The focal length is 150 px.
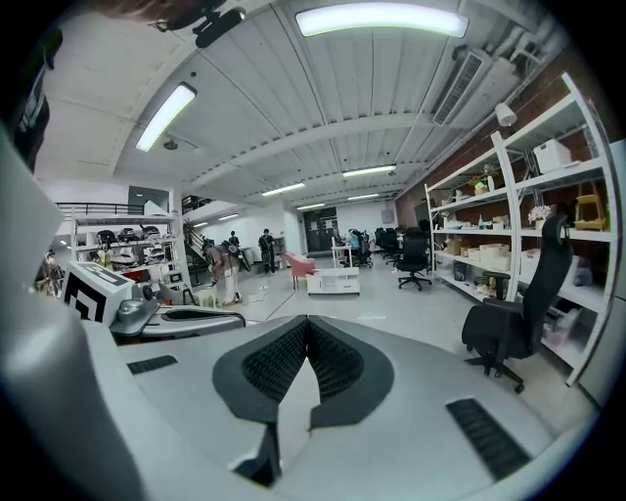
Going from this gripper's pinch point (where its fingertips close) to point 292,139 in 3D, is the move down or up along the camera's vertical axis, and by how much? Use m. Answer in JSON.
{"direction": "up", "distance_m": 1.807}

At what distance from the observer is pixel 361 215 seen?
5.332 meters

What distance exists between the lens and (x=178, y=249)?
101.81 inches

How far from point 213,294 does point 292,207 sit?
4024 mm

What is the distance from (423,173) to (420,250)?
8.616 feet

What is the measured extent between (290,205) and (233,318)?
17.889 ft

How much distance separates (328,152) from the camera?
9.350 ft

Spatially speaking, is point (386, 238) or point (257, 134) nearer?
point (257, 134)

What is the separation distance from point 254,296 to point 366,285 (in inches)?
98.69

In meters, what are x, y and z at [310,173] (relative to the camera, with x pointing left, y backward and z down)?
(-0.019, -3.881, -1.981)

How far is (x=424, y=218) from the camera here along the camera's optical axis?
3.272 metres

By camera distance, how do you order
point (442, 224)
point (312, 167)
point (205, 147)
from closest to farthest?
point (205, 147) < point (442, 224) < point (312, 167)

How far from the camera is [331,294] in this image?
285.9 centimetres

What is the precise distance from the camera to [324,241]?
556.7 cm

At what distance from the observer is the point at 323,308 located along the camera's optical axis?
2.287 m

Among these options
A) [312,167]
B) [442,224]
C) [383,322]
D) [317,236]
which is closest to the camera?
[383,322]

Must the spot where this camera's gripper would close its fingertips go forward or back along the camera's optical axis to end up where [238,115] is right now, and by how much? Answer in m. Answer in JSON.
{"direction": "forward", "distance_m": 1.426}

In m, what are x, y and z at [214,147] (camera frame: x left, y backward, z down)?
(1.678, -2.053, -1.719)

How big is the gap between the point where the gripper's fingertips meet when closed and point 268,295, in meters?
3.348

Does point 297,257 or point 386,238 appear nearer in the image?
point 297,257

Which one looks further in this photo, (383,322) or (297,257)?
(297,257)

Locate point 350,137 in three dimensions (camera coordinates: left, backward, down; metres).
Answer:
(-0.765, -2.358, -2.010)

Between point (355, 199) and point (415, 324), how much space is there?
464.2cm

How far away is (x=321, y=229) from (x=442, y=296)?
4.325m

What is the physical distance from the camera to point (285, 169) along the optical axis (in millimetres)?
3435

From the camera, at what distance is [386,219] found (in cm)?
518.0

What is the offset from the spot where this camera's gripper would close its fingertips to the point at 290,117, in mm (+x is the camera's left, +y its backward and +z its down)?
(285, -1663, -1922)
